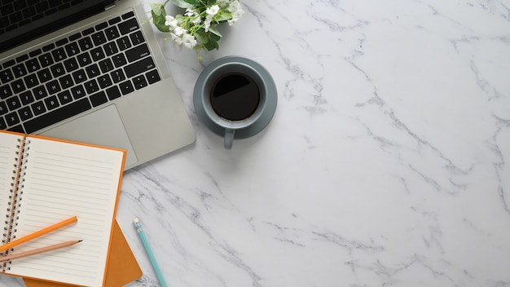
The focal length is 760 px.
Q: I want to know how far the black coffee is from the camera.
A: around 104.9 cm
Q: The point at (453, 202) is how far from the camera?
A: around 109.9 cm
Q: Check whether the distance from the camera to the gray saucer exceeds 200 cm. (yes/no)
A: no
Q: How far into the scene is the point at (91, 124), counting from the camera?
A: around 105.5 cm
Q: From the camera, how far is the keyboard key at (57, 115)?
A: around 104.9 cm
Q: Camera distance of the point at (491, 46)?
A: around 109.6 cm
